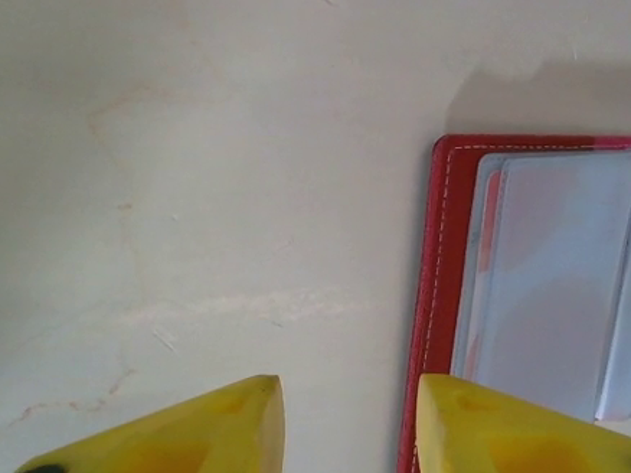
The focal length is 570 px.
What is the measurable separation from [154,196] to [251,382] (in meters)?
0.044

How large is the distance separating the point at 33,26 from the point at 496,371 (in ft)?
0.458

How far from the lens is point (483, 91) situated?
14.1cm

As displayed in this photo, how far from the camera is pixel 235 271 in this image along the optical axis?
0.125 m

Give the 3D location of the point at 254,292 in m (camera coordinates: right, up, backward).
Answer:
(-0.014, -0.012, -0.129)

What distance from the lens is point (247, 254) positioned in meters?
0.125

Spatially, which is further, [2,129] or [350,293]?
[350,293]

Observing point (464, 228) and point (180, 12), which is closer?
point (180, 12)

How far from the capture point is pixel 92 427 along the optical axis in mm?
122

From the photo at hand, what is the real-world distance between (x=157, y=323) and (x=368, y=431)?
69 millimetres

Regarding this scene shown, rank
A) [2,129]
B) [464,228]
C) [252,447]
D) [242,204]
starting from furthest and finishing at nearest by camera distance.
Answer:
[464,228] > [242,204] > [2,129] > [252,447]

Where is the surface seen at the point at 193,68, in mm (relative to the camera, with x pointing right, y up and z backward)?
(-24, 33, -109)

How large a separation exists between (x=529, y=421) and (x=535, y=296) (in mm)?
93

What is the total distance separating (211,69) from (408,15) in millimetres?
48

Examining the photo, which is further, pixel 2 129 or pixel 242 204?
pixel 242 204

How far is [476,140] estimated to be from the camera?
14.0 cm

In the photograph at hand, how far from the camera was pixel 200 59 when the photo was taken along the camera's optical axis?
4.29 inches

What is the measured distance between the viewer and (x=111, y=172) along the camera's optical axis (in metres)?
0.108

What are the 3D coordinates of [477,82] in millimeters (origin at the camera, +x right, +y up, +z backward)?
(41, 39, -140)

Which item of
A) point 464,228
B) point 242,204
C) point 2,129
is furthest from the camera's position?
point 464,228

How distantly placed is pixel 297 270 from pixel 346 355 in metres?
0.029

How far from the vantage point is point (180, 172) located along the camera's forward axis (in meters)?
0.114

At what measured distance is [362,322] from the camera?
0.476 ft
